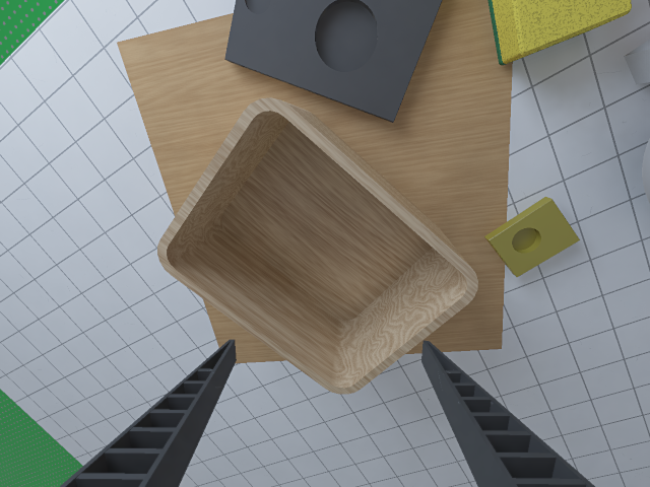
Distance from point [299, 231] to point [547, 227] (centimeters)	23.1
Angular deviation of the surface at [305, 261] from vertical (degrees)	90
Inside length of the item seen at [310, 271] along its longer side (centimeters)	18.0
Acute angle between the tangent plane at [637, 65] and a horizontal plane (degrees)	90
